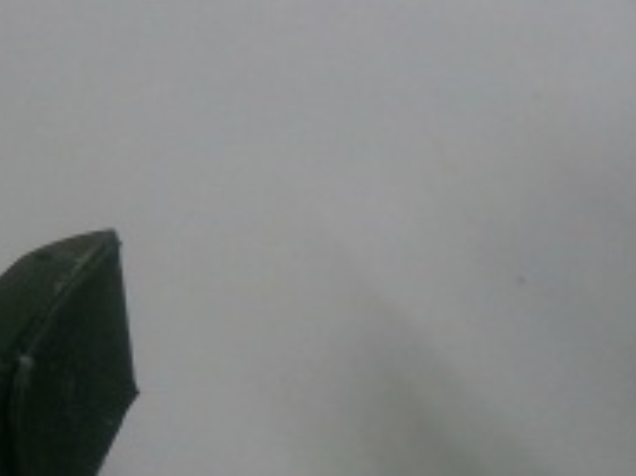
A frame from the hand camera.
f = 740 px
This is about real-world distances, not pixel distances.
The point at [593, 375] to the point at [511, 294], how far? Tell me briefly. The distance is about 2.7 centimetres.
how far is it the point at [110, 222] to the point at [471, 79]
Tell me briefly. ~10.9 centimetres
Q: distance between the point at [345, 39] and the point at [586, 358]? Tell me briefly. They're about 12.2 centimetres apart.
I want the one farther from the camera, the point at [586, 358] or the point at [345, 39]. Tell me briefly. It's the point at [345, 39].
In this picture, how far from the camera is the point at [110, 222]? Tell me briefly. Roughly 19.9 centimetres.
